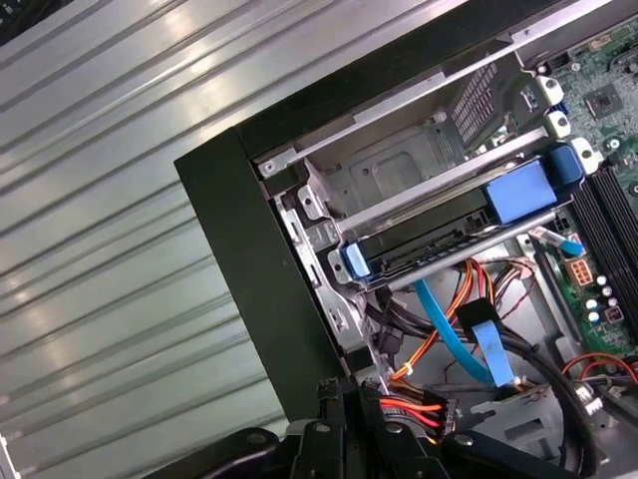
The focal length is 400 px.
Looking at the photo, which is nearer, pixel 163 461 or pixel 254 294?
pixel 254 294

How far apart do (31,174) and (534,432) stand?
0.518m

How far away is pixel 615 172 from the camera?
0.306 m

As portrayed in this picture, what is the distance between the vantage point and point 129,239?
0.395m

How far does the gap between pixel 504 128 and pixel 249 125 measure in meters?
0.154

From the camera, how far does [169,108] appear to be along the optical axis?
38.5 centimetres

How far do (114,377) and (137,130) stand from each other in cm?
25.2

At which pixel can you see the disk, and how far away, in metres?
(430, 237), 0.196 metres

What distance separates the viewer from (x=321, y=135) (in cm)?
18.9

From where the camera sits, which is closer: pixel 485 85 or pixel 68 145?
pixel 485 85

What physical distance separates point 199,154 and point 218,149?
0.033 ft

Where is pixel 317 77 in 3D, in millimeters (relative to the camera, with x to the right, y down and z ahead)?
(-1, -154, 361)

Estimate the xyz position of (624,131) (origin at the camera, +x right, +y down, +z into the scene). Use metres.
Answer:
(0.239, -0.088, 0.305)

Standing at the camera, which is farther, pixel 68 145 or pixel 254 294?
pixel 68 145

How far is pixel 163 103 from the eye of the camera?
0.386m

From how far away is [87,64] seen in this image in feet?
1.299

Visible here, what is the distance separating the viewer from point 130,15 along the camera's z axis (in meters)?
0.387

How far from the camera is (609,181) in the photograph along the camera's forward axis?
0.989 feet
